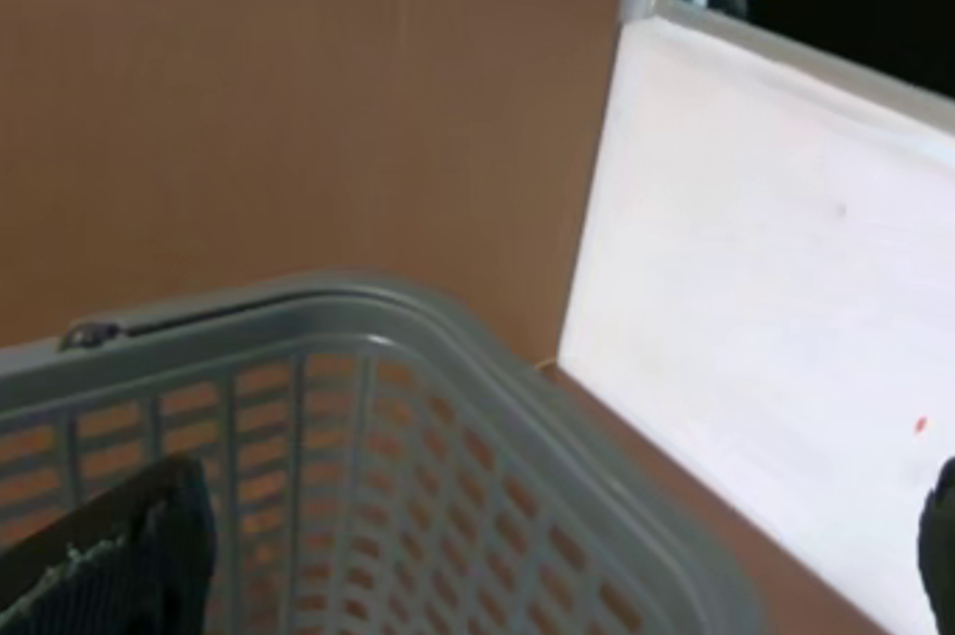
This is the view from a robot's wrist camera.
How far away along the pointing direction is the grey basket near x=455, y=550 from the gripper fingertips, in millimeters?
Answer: 255 mm
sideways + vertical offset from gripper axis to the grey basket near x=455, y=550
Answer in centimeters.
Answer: Left by 5.4 cm; down by 29.0 cm
